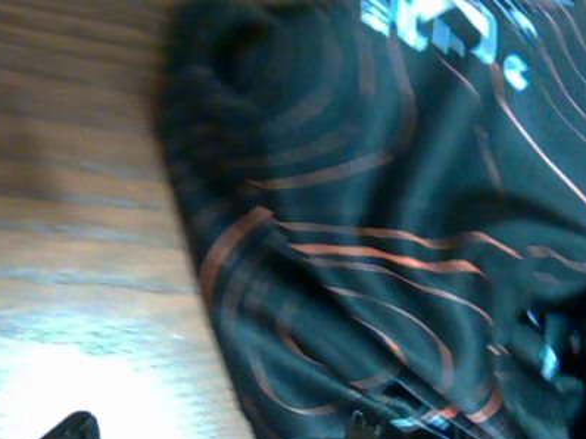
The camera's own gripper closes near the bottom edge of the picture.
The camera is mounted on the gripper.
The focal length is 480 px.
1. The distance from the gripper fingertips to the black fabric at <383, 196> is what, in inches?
Something like 3.5 in.
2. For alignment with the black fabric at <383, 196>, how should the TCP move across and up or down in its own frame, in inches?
It's 1.9 in to the right and 1.1 in up in the gripper's frame.
